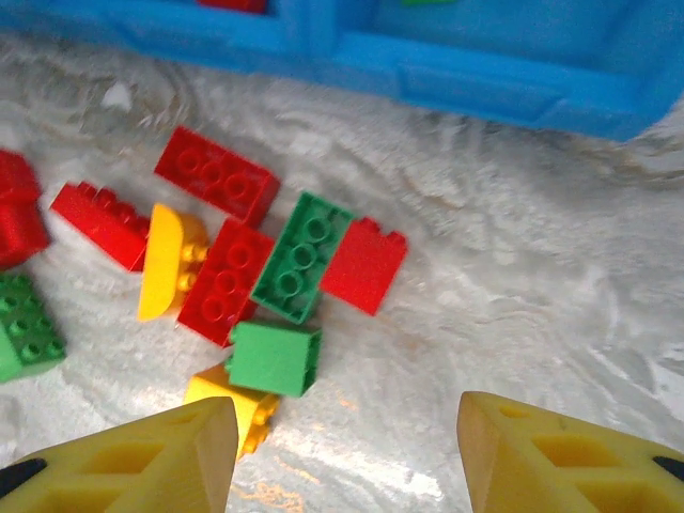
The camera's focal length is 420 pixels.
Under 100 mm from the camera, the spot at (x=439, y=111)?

No

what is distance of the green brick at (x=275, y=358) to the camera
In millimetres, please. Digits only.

208

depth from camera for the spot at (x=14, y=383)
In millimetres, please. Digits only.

266

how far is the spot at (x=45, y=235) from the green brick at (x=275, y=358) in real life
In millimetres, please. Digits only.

180

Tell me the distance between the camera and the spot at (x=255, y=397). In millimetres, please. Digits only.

215

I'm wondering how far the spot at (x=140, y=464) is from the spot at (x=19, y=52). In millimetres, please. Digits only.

328

